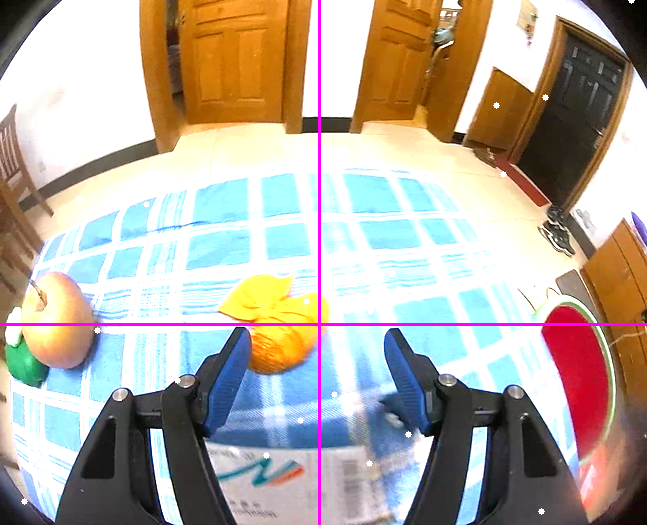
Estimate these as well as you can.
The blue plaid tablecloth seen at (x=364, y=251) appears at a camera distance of 8 inches.
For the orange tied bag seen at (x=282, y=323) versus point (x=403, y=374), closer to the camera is point (x=403, y=374).
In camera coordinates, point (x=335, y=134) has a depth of 61 inches.
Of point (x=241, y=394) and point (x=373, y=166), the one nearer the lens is point (x=241, y=394).
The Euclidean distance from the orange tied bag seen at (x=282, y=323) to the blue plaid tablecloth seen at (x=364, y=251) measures 4 inches.
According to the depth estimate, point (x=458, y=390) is 3 inches from the camera.
